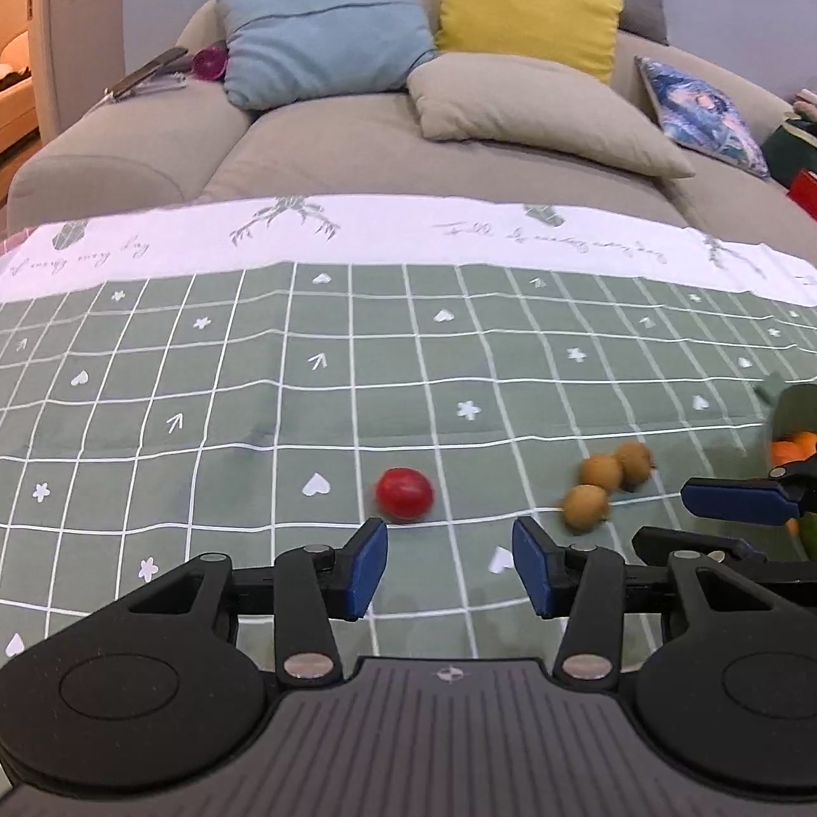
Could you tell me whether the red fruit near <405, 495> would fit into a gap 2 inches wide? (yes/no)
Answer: Yes
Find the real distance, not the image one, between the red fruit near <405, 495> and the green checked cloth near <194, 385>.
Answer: 6.4 inches
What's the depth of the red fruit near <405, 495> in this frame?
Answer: 9.2 inches
